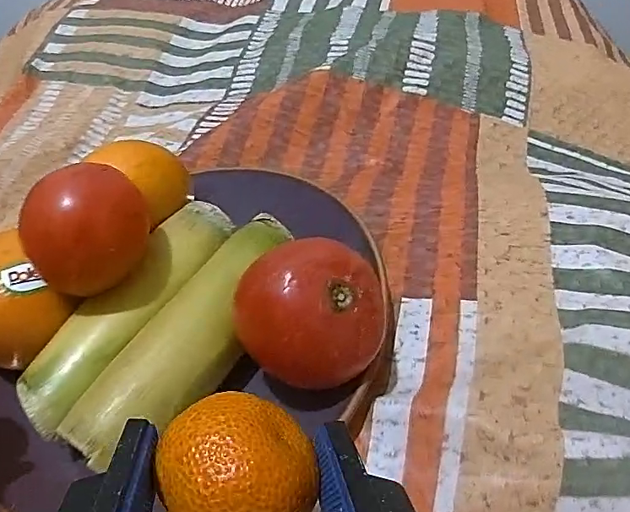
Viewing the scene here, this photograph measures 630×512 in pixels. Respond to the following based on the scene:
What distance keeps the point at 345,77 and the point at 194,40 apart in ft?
0.558

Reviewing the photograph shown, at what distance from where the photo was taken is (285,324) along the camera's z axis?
0.490 ft

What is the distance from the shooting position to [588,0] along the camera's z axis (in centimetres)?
107.9

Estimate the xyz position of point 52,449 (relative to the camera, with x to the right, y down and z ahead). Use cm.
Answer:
(-10.3, 7.7, 17.9)

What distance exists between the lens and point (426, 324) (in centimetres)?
19.7

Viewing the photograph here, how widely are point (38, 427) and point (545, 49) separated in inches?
16.06

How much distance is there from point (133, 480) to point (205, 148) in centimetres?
24.1

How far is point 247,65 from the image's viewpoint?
38.0 centimetres

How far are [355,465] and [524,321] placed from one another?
0.402 feet

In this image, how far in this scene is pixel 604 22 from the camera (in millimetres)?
1110

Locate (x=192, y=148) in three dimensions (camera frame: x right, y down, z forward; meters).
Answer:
(-0.072, -0.065, 0.303)

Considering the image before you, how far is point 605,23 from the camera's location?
111.2 cm

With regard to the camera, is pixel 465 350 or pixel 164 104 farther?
pixel 164 104

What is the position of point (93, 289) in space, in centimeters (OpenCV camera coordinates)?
(-8.0, 1.1, 17.8)

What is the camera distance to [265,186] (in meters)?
0.248

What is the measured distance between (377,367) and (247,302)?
48 millimetres

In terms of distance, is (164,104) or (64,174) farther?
(164,104)

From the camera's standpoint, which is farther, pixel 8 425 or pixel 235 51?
pixel 235 51

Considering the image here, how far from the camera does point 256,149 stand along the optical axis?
0.305 m

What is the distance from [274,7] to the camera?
0.427m

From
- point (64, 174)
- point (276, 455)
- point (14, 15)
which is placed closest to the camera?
point (276, 455)

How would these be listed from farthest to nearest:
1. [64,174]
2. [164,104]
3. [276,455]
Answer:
[164,104] > [64,174] > [276,455]

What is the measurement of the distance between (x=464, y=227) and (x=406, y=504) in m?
0.165
